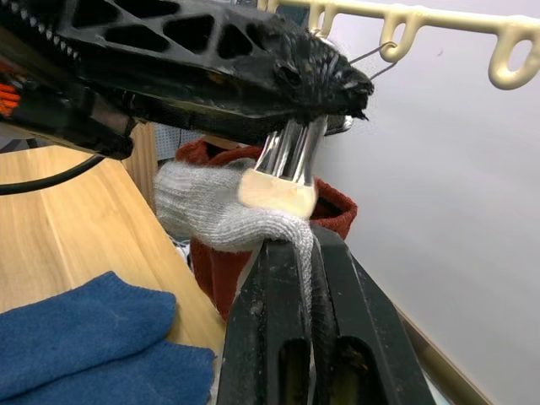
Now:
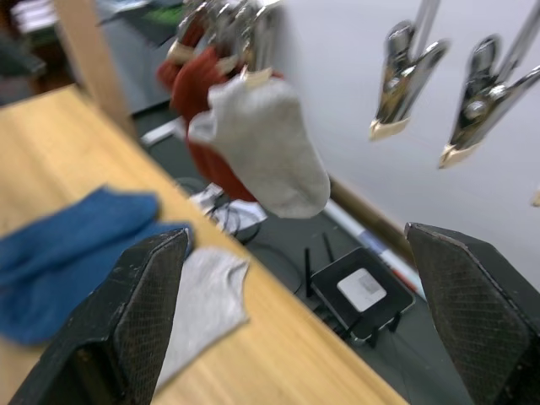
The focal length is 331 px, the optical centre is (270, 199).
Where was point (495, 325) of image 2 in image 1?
on the gripper
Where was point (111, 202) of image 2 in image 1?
[117, 298]
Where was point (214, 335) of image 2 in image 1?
out of view
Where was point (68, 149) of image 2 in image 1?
[81, 212]
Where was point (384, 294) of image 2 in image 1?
out of view
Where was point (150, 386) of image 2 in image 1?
on the gripper
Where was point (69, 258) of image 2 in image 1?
[40, 385]
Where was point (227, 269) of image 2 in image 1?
out of view
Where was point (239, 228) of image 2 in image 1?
hidden
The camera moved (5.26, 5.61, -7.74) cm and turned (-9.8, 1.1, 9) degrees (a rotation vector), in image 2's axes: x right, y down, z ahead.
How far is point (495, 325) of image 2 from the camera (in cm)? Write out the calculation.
Match in image 1: it moves with the camera, so can't triangulate
Estimated depth ≈ 6.4 cm
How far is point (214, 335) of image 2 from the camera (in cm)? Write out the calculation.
Match in image 1: out of view, so can't triangulate
Estimated depth ≈ 29.2 cm
